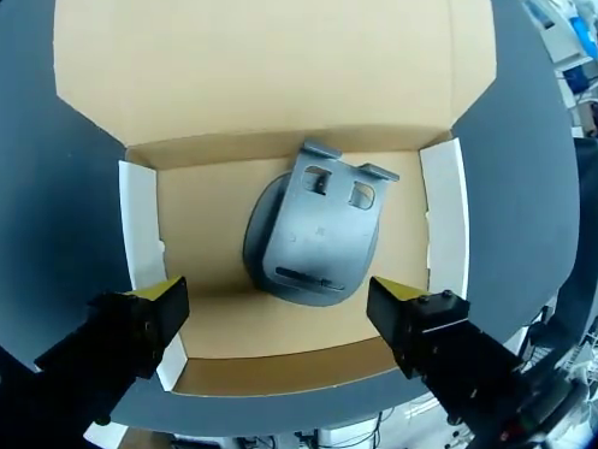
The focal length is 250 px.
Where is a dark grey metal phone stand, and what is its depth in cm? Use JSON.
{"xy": [312, 228], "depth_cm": 14.3}
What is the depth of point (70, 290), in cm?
14.6
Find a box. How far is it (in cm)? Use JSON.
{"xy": [235, 29], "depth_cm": 9.9}
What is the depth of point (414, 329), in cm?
6.1
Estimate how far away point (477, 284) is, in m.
0.175
